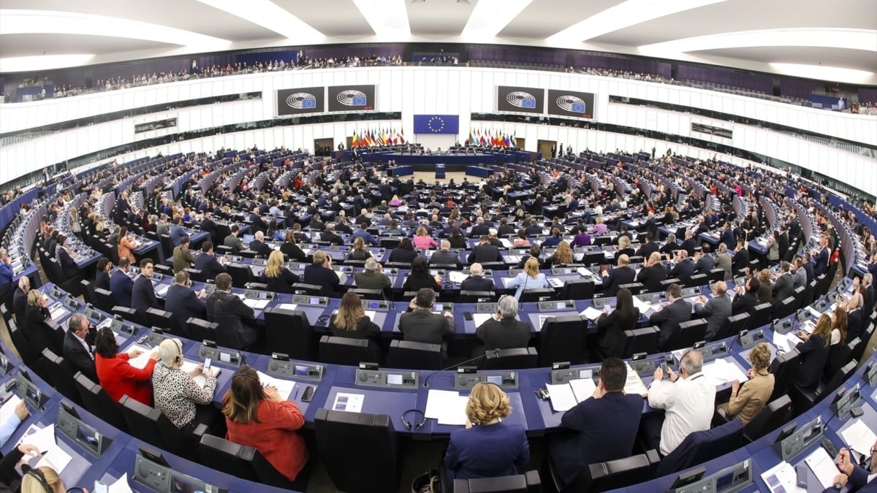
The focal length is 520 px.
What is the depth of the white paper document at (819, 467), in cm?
403.5
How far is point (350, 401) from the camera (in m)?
5.016
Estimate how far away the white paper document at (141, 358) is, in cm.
581.6
